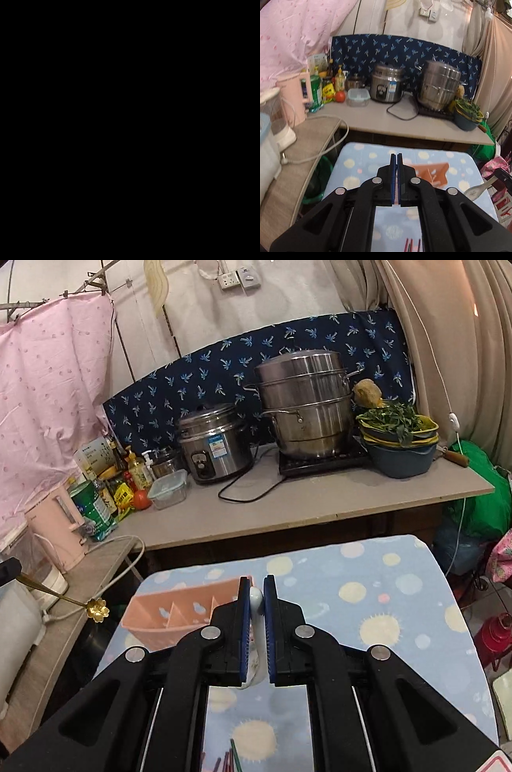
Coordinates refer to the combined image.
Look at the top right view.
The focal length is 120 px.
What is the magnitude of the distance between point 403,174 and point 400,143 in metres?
0.632

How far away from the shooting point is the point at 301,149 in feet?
1.252

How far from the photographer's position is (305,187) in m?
0.275

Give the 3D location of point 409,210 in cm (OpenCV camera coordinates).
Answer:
(6.9, 27.6, 30.9)

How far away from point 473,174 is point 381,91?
0.744 meters

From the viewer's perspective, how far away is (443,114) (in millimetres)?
759

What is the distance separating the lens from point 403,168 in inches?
3.79

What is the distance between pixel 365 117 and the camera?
2.210ft

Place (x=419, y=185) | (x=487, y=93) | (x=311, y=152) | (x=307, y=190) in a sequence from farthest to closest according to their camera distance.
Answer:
(x=487, y=93)
(x=307, y=190)
(x=311, y=152)
(x=419, y=185)

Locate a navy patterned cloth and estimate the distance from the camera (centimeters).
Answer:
(406,52), 86.2 centimeters

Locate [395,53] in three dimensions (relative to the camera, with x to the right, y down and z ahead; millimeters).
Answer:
(69, -616, 874)

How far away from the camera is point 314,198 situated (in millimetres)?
416

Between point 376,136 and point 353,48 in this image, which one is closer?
point 376,136

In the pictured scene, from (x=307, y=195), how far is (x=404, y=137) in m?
0.632

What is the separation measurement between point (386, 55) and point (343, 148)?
818mm

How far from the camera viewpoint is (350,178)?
1.310ft

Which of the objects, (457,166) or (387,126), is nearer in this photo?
(457,166)

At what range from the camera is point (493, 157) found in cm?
75.4
